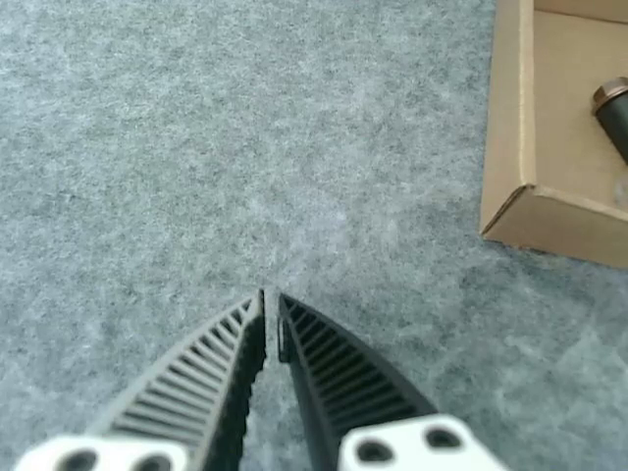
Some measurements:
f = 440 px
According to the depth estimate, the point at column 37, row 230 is 18.0 centimeters from the camera.
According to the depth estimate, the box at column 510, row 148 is 15.6 centimeters from the camera.
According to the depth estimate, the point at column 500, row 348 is 16.0 centimeters from the camera.
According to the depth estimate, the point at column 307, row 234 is 17.8 centimeters from the camera.
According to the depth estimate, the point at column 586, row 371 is 15.7 centimeters from the camera.
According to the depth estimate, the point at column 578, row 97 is 19.9 centimeters from the camera.
